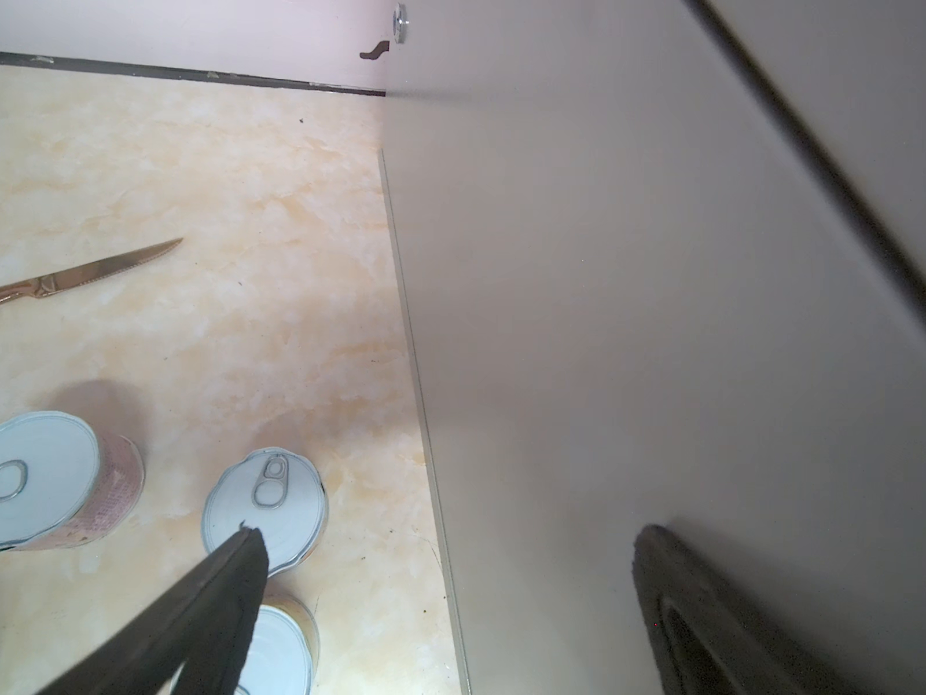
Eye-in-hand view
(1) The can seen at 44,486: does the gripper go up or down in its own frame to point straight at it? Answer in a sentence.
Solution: In the tool frame, the vertical direction toward the can seen at 44,486 is down.
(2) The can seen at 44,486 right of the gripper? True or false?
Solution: False.
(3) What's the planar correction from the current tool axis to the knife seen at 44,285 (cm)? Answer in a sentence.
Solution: The alignment correction needed for the knife seen at 44,285 in the gripper frame is 34.5 cm left and 3.1 cm down.
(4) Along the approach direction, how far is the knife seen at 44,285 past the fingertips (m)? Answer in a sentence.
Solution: Along the tool axis, the knife seen at 44,285 sits beyond the tool tip by 0.260 m.
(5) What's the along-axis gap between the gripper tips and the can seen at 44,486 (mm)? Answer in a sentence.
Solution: Only counting the approach direction, the can seen at 44,486 is forward of the fingertip plane by 111 mm.
